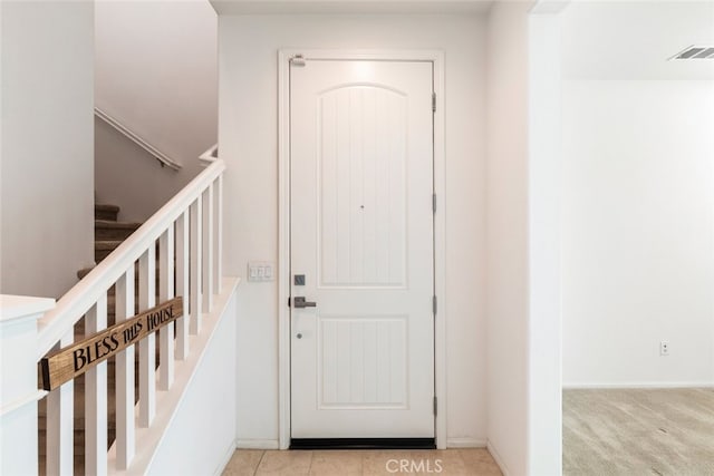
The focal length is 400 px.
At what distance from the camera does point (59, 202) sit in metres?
2.37

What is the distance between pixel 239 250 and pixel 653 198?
3453mm

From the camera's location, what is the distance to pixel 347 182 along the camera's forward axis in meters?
2.49

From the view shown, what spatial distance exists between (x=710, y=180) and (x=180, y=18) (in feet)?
16.2

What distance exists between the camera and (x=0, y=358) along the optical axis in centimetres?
89

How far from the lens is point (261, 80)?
249cm

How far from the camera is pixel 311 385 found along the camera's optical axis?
8.11 ft

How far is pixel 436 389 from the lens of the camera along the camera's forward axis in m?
2.47

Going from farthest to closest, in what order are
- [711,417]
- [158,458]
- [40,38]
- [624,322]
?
[624,322] > [711,417] > [40,38] > [158,458]

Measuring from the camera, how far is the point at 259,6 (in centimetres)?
239

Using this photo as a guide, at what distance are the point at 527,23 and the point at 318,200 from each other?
4.69ft

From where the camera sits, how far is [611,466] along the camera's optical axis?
2.29 m

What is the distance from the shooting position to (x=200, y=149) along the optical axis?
3.86m

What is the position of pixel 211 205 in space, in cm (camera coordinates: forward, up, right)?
(222, 18, -80)

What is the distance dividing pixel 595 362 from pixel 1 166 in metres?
4.33

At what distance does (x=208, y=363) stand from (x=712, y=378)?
416 centimetres

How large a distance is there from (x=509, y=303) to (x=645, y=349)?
224cm

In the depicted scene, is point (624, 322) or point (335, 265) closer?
point (335, 265)

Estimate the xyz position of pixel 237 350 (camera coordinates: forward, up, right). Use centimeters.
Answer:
(247, -69, -73)

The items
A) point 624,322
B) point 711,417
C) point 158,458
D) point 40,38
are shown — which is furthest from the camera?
point 624,322

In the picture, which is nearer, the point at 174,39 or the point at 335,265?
the point at 335,265

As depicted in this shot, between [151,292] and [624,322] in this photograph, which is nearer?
[151,292]

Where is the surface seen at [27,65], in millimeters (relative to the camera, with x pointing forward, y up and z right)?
(2162, 923, -1761)
